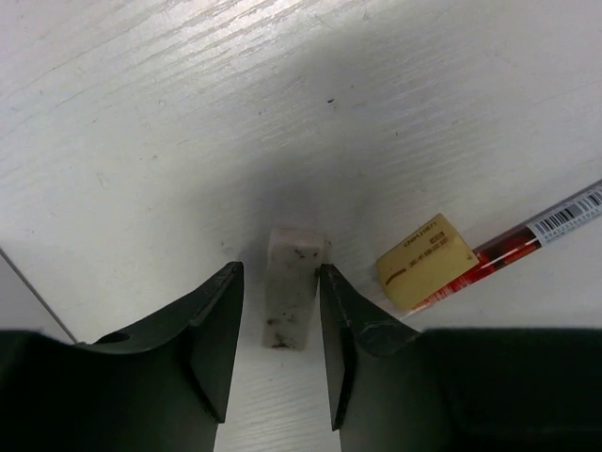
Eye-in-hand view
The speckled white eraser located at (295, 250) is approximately 20 mm in width.
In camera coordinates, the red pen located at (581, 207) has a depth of 128 mm.
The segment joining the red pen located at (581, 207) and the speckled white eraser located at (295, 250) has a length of 102 mm.
